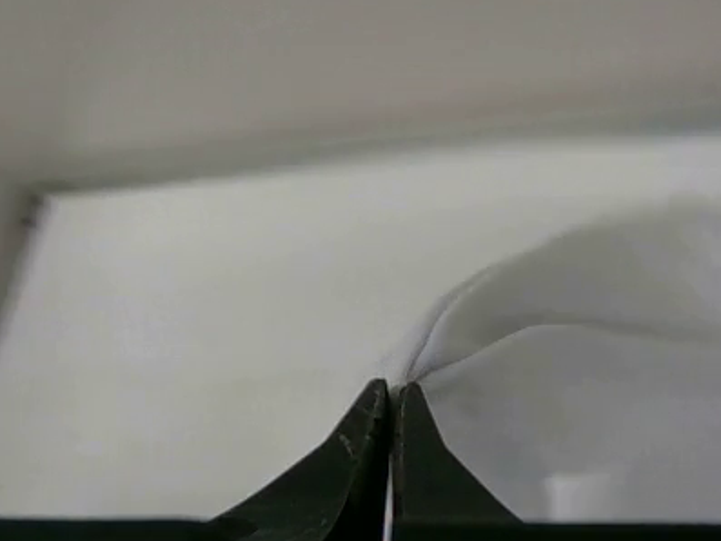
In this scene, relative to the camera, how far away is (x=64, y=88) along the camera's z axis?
2.330 ft

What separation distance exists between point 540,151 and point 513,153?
0.02 metres

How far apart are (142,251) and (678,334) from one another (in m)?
0.53

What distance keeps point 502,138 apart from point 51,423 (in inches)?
20.15

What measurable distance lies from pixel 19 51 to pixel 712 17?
1.894ft

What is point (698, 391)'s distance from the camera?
465 mm

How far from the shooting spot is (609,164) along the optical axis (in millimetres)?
572

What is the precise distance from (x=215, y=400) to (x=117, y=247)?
0.763ft

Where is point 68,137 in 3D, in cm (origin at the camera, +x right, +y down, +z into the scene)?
(-31.3, -14.2, 80.1)

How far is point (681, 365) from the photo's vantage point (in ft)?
1.53

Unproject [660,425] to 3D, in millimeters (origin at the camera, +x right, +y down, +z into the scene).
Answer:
(206, 107, 470)

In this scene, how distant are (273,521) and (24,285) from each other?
32.55 inches

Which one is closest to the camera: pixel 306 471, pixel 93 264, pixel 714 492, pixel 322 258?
pixel 306 471

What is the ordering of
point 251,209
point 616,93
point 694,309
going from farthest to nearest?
point 251,209
point 616,93
point 694,309

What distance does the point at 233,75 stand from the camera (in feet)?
2.10

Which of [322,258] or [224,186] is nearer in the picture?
[322,258]

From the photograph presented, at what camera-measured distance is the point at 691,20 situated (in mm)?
487

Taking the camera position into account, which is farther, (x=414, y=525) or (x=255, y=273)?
(x=255, y=273)

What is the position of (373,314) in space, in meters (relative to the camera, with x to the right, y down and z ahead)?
(0.012, 0.038, 0.611)

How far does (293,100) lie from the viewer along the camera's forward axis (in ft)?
2.17

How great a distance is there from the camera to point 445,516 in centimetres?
7.9

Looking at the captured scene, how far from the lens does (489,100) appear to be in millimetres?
612
